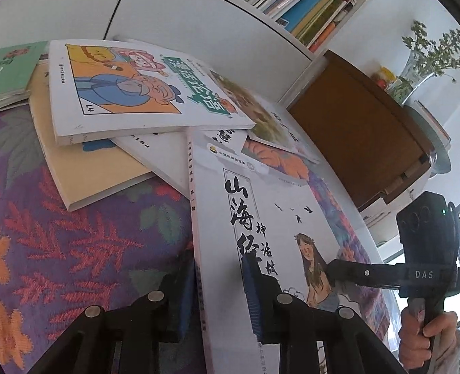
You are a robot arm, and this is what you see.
Q: The pale yellow book at (88, 171) vs the brown wooden box at (353, 124): is the first one farther from the camera? Write 1 for yes and 0 for no.
A: 0
Q: Which is nearer in depth, the cartoon-cover book at (136, 80) or the point at (149, 144)?
A: point at (149, 144)
Q: Report the depth value at the white book at (251, 189). I need it in cm.
A: 17.9
